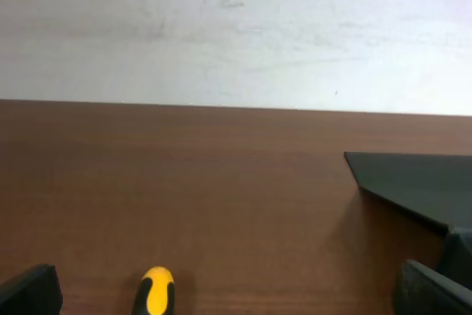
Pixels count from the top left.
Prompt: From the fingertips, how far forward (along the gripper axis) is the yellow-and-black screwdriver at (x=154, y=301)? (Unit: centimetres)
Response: 11

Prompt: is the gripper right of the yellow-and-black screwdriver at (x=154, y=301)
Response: Yes.

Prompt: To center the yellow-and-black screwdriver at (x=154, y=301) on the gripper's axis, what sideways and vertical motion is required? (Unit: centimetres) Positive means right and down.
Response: (-5, 13)

